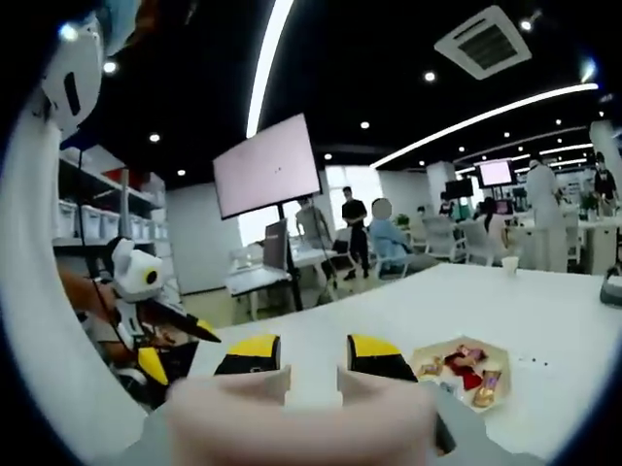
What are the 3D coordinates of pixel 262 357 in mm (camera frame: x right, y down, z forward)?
(-22, 50, 76)

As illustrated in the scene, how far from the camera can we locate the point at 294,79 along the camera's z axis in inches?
80.37

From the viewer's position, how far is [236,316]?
2568mm

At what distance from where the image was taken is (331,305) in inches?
28.72

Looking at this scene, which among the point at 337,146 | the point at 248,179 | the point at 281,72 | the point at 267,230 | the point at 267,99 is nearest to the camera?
the point at 248,179

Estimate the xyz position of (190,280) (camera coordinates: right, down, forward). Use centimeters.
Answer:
(-277.1, 89.5, 396.0)

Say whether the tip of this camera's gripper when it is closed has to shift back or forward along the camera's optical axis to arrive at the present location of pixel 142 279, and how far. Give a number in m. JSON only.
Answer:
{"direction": "forward", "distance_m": 0.076}

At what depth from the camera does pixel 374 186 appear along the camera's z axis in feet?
18.05

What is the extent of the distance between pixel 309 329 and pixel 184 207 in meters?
4.61

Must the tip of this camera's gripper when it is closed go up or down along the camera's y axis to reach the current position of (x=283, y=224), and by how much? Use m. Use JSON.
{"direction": "up", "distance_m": 0.123}

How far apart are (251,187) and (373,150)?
4.44 m

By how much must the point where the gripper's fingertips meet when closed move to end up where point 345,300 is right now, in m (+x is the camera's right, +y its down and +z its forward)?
(0.106, 0.175, 0.630)

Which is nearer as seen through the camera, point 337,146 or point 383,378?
point 383,378

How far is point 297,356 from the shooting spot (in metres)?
0.42

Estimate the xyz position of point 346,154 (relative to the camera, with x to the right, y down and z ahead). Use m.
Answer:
(0.801, -2.156, 4.836)

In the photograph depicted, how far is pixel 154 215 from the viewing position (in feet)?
8.33

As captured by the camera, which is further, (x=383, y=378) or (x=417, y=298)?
(x=417, y=298)

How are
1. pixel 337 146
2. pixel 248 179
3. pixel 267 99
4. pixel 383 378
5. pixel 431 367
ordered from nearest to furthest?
pixel 383 378
pixel 431 367
pixel 248 179
pixel 267 99
pixel 337 146

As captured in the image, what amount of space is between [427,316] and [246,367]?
1.868 feet

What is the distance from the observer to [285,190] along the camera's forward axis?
817 mm

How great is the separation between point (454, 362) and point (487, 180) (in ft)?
8.98

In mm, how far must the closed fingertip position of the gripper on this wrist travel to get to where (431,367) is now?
303

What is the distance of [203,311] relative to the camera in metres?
2.91

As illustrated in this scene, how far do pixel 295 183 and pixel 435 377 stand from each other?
76.2 centimetres

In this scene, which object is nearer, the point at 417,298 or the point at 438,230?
the point at 417,298

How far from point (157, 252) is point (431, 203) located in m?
6.87

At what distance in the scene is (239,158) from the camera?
2.934ft
